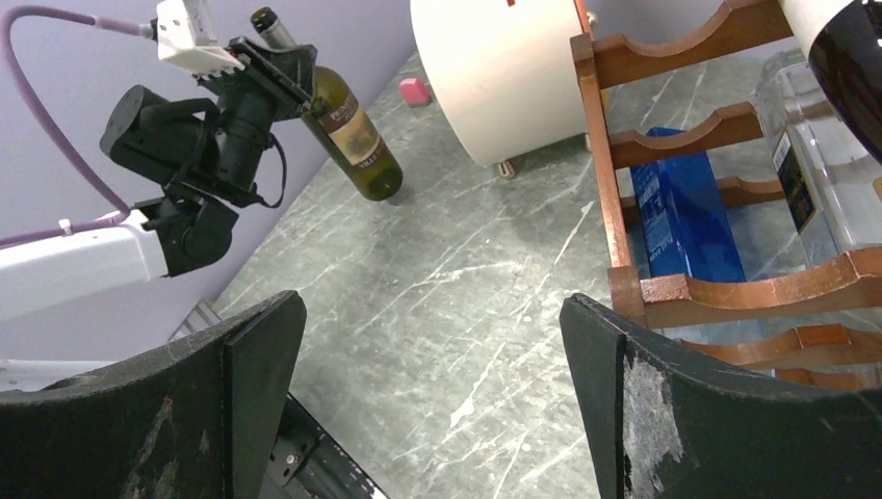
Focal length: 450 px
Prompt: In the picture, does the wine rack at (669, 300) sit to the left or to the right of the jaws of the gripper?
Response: right

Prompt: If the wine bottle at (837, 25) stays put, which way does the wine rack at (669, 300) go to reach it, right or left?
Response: right

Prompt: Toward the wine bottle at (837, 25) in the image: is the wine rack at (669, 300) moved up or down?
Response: up

